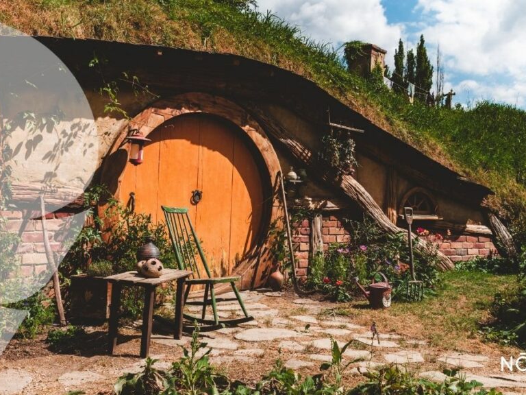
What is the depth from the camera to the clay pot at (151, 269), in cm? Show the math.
Opposite edges: (136, 268), (163, 268)
Actual size across the view ≈ 18.8 cm
Size in the image = 163 − 136 = 27 px
Focal length ≈ 530 px
Distance = focal length × actual size ÷ size in the image = 530 × 18.8 ÷ 27 = 369.0 cm
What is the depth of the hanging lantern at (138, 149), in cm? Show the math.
Opposite edges: (136, 129), (136, 165)
Actual size across the view ≈ 36.3 cm
Size in the image = 165 − 129 = 36 px
Distance = focal length × actual size ÷ size in the image = 530 × 36.3 ÷ 36 = 534.4 cm
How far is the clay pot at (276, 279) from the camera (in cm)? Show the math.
Opposite edges: (276, 264), (277, 291)
Actual size across the view ≈ 32.7 cm
Size in the image = √((277 − 276)² + (291 − 264)²) = 27 px
Distance = focal length × actual size ÷ size in the image = 530 × 32.7 ÷ 27 = 641.9 cm
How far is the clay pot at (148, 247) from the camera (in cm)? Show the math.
Opposite edges: (148, 237), (148, 259)
Actual size across the view ≈ 17.2 cm
Size in the image = 259 − 237 = 22 px
Distance = focal length × actual size ÷ size in the image = 530 × 17.2 ÷ 22 = 414.4 cm
